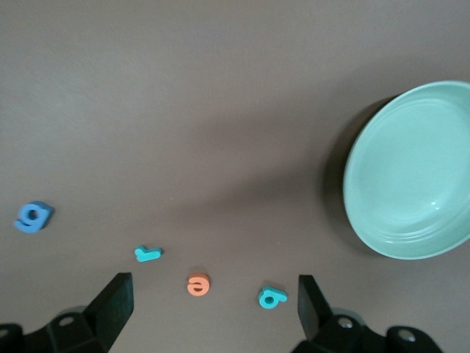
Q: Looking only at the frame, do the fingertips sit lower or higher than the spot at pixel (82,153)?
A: lower
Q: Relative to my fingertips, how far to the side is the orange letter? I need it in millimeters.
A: left 32mm
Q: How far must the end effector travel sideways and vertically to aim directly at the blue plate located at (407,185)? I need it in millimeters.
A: right 211mm, then up 31mm
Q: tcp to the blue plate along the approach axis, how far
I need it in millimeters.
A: 167mm
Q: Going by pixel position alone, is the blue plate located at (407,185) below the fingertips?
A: no
